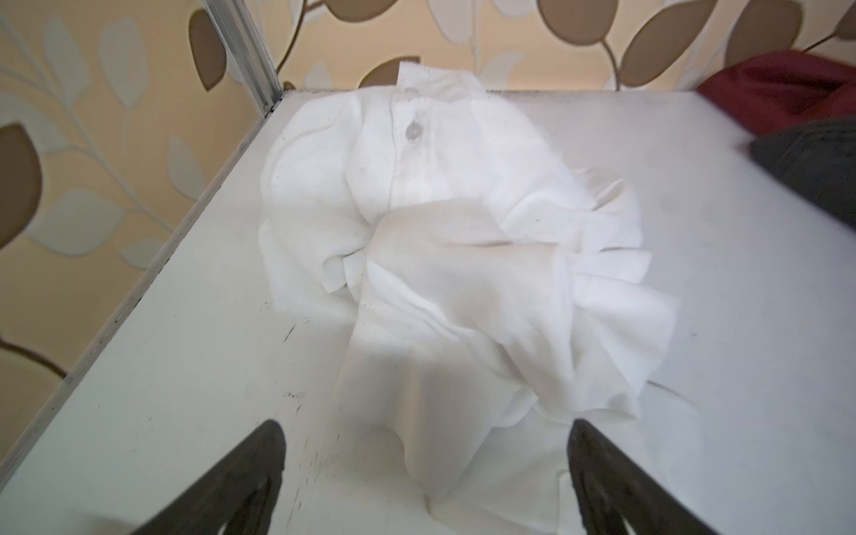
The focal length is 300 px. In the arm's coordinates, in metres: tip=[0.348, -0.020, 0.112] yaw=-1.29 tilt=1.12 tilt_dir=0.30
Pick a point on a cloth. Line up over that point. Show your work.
Cloth: pixel (429, 208)
Spot straight below the gripper: (431, 471)
Gap right in the image ≈ 0.003 m
Gap up in the image ≈ 0.109 m
Image right, in the arm's axes = (cos(yaw), sin(yaw)) = (cos(-1.29), sin(-1.29)) = (0.277, -0.961)
Image up, in the arm's axes = (-sin(yaw), cos(yaw)) = (0.961, 0.277)
Move = gap right * image right + gap up * image up = 0.003 * (0.277, -0.961) + 0.109 * (0.961, 0.277) = (0.106, 0.027) m
Target = tip + move = (0.348, -0.020) + (0.106, 0.027) = (0.454, 0.007) m
Length of the move = sqrt(0.106^2 + 0.027^2) = 0.109 m
Lined up before moving (within 0.02 m)? 0.109 >= 0.02, so no
